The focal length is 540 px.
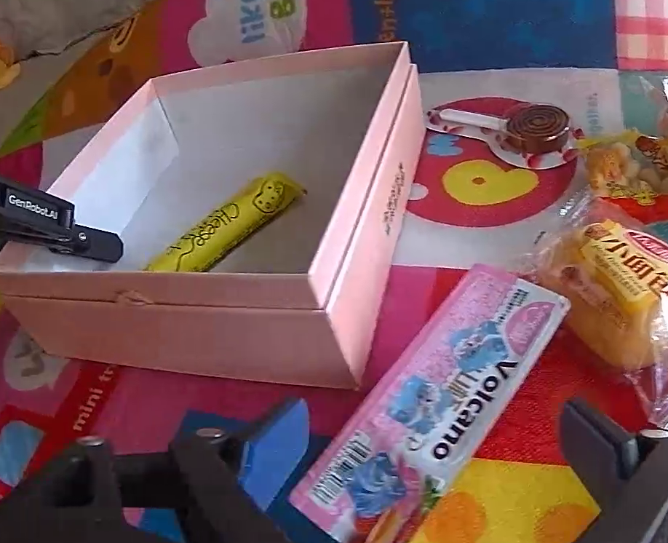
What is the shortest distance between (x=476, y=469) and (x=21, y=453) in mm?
232

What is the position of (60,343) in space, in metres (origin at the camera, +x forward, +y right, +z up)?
(0.275, -0.155, -0.039)

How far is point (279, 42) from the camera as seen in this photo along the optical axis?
424mm

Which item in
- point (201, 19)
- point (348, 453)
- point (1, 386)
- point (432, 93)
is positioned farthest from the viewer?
point (201, 19)

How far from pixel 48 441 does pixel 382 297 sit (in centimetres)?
19.1

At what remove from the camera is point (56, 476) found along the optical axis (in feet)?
0.254

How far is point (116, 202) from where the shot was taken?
34.2cm

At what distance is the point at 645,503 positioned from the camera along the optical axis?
6.2cm

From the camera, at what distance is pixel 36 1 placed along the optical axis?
3.914ft

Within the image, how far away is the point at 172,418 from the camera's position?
0.241 meters

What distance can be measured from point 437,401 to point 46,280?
0.611ft

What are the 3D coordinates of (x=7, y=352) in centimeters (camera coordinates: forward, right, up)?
(30.3, -21.4, -5.0)

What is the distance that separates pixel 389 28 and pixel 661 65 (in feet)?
0.670

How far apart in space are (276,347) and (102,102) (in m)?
0.424

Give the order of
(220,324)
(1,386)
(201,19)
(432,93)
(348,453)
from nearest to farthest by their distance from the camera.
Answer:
(348,453)
(220,324)
(1,386)
(432,93)
(201,19)

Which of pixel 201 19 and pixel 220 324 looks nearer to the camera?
pixel 220 324

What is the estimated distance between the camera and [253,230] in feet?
1.016

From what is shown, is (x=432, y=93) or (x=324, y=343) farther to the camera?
(x=432, y=93)

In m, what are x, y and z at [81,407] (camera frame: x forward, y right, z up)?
(0.258, -0.136, -0.069)

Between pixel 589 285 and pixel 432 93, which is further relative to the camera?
pixel 432 93

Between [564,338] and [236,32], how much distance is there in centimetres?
37.5

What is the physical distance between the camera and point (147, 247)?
0.332 m

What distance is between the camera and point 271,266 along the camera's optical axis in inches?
11.45
